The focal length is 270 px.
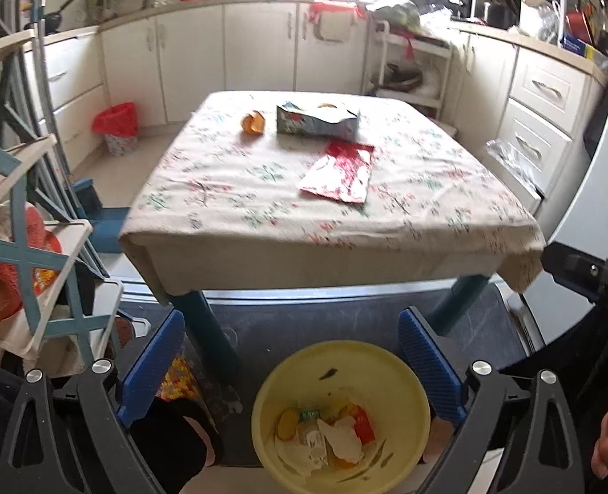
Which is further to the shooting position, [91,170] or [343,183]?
[91,170]

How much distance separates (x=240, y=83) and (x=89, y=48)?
3.041 feet

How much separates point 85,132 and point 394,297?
5.223 ft

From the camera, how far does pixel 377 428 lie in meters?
0.38

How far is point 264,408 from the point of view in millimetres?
293

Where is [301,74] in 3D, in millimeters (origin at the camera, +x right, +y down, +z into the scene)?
(-4, -899, 1229)

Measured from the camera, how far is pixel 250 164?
31.7cm

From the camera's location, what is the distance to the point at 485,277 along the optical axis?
1.177ft

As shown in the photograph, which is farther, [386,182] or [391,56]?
[391,56]

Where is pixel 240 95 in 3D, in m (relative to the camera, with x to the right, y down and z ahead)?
(-0.141, -0.346, 0.545)

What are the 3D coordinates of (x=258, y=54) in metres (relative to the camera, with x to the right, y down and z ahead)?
(-0.220, -0.980, 1.132)

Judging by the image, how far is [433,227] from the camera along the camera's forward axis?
0.25 meters

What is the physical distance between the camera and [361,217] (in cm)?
25.5

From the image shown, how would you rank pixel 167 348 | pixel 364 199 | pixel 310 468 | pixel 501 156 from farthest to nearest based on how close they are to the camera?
1. pixel 501 156
2. pixel 310 468
3. pixel 364 199
4. pixel 167 348

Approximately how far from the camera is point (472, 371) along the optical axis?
66 millimetres

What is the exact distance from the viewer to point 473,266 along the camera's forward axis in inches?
11.24

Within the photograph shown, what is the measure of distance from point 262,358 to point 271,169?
0.43 m

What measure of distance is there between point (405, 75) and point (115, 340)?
1.48m

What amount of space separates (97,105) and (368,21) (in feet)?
5.03

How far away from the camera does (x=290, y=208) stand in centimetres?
25.8

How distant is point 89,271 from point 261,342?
0.41 m

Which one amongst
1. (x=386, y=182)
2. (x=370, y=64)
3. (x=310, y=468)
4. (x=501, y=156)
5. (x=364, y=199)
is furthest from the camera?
(x=370, y=64)

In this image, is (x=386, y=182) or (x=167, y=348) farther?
(x=386, y=182)
